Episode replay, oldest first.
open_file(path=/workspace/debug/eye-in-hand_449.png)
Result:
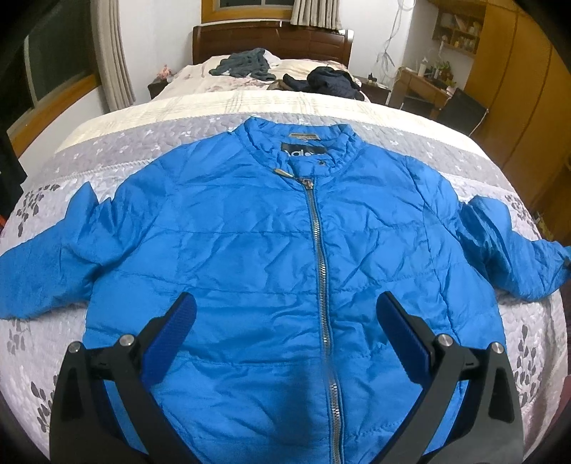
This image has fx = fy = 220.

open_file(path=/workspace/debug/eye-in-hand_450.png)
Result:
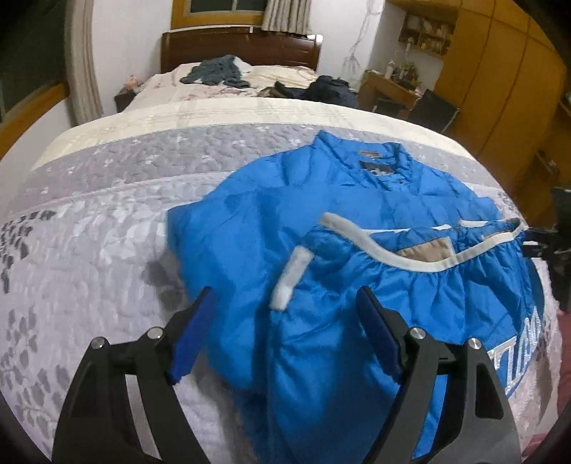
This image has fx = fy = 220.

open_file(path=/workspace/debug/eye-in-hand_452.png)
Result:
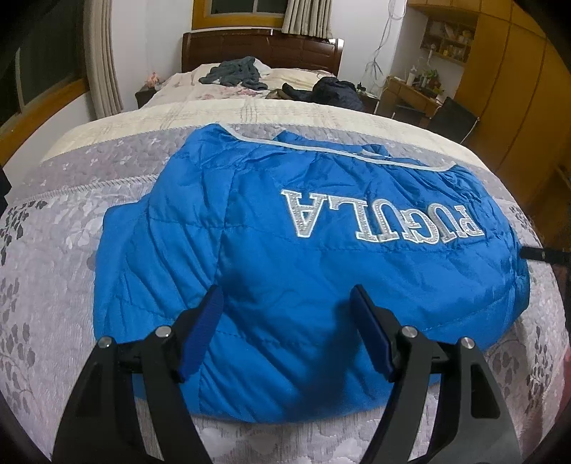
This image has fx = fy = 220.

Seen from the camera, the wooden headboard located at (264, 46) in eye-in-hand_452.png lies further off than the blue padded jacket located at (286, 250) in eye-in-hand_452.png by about 157.1 cm.
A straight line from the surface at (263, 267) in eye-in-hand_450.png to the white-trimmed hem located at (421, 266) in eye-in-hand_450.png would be 11.1 cm long.
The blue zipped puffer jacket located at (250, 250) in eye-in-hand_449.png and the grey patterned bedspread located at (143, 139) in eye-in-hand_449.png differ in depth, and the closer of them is the blue zipped puffer jacket.
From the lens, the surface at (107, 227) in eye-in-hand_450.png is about 17.8 cm away.
